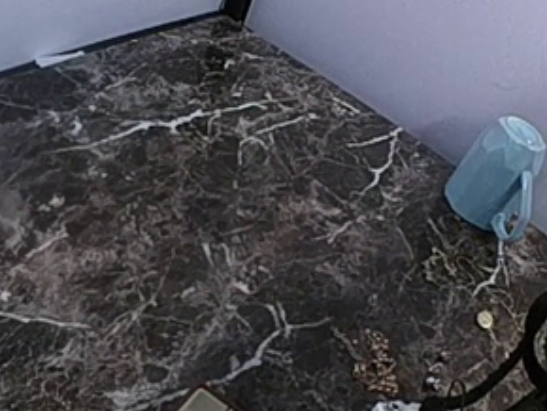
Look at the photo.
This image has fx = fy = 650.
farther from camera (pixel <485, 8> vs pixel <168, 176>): pixel <485, 8>
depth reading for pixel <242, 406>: 42.5 centimetres
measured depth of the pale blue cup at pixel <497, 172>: 66.6 centimetres
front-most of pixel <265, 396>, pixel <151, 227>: pixel <265, 396>
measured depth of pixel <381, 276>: 57.8 centimetres
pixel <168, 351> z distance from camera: 43.4 centimetres
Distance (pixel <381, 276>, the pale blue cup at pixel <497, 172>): 19.3 centimetres
